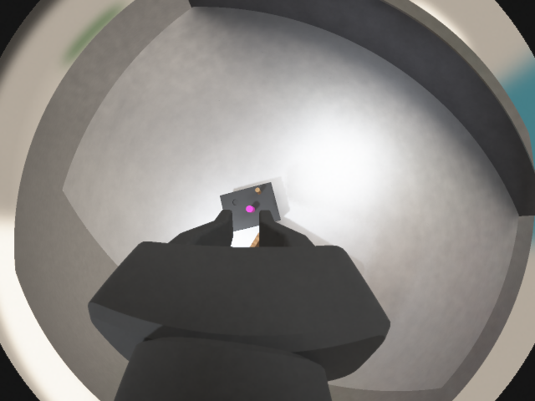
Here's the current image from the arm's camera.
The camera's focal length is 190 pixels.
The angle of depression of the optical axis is 84 deg.
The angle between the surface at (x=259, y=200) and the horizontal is 0 deg.
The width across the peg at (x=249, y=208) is 0.010 metres.
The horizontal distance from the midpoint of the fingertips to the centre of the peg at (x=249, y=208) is 0.024 metres.
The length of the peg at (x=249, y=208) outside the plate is 0.030 metres.
